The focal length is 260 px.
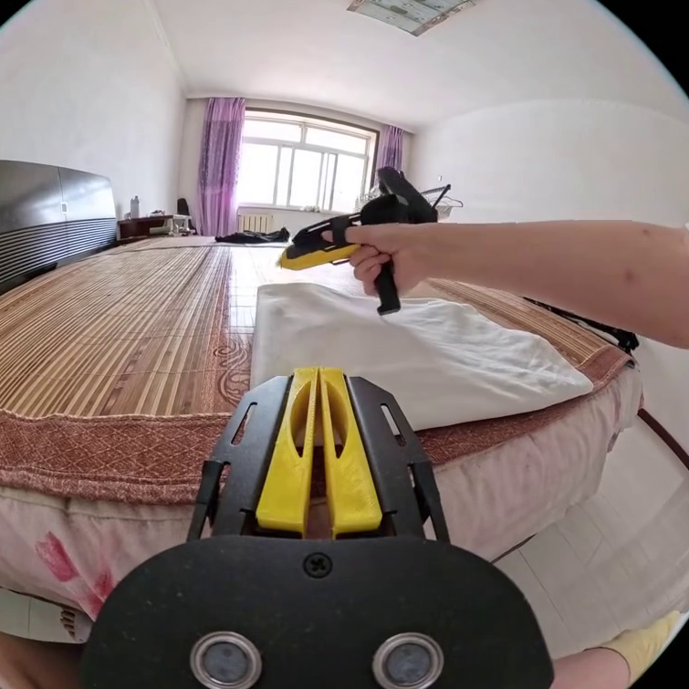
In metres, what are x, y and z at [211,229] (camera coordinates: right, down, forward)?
(-2.641, -2.411, 4.553)

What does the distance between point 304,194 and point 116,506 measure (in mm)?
6242

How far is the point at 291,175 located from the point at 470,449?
6.191 m

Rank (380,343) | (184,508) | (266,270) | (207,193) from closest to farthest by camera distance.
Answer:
(184,508) < (380,343) < (266,270) < (207,193)

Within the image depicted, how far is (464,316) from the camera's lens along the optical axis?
589 millimetres

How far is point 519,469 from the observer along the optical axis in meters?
0.251

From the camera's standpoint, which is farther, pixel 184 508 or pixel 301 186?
pixel 301 186

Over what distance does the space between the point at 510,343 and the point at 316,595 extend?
0.576 metres

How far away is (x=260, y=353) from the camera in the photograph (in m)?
0.296

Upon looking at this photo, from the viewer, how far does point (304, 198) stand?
528.4cm

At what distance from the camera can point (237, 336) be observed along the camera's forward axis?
0.389m

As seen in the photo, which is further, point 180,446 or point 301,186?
point 301,186

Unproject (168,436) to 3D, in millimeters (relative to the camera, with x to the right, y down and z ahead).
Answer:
(-153, 78, 182)

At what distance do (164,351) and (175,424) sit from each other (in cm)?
16.4

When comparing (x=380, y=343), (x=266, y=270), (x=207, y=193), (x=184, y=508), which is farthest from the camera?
(x=207, y=193)

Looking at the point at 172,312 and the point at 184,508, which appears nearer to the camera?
the point at 184,508

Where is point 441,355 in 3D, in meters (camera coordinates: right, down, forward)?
(0.139, 0.014, 0.357)

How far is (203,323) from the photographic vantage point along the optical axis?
41.9 cm

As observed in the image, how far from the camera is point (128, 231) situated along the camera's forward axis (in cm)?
224.7

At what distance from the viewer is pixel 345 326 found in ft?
1.302

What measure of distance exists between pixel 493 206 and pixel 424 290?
12.426 ft

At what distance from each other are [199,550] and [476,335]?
54.5cm

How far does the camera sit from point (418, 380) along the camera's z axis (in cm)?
29.2
